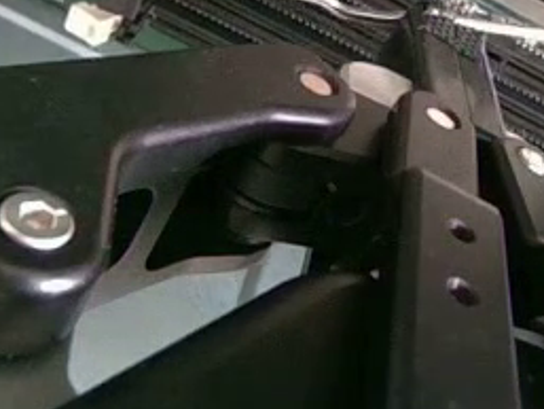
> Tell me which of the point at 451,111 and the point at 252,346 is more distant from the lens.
The point at 451,111
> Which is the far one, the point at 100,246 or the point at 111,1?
The point at 111,1
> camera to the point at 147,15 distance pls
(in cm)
About 17.8 centimetres
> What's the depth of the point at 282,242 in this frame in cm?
About 11.6 centimetres
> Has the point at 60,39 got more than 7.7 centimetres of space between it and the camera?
Yes
